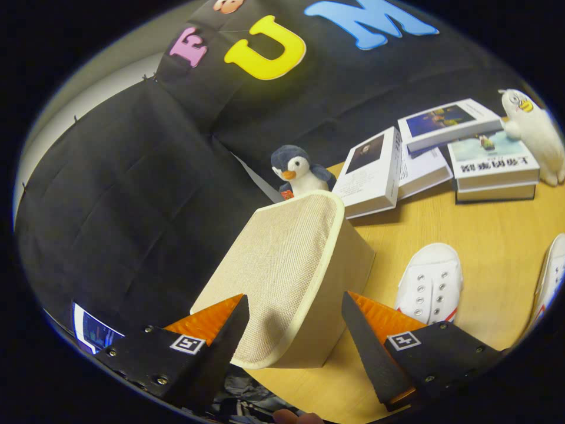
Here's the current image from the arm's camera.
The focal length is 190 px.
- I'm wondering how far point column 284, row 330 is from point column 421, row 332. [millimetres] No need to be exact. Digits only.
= 123
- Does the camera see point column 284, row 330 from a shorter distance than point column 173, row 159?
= yes
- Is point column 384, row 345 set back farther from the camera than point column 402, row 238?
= no
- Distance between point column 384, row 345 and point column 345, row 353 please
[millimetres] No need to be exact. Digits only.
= 224
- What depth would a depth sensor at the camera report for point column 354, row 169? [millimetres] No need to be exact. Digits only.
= 426
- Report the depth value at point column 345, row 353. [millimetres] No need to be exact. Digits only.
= 202
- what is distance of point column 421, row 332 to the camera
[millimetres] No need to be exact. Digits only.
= 56
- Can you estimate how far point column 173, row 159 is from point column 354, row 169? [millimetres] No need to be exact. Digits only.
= 917
